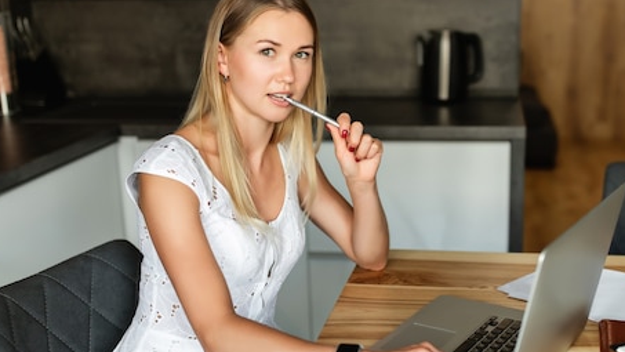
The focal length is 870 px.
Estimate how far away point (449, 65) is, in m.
2.830
